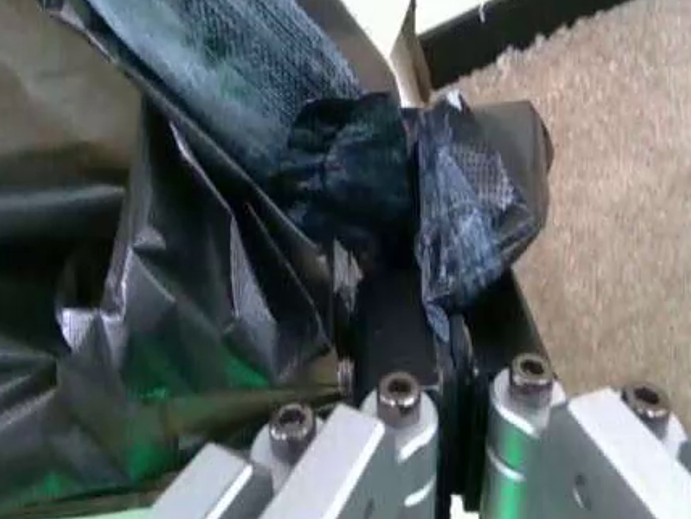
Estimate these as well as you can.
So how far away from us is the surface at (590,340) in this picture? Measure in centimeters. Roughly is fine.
36 cm
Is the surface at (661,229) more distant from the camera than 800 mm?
no
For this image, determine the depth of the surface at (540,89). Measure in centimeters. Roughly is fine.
49 cm
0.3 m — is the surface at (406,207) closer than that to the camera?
yes
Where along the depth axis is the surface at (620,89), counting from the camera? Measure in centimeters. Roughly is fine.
45 cm
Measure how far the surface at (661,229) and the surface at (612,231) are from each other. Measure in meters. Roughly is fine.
0.03 m
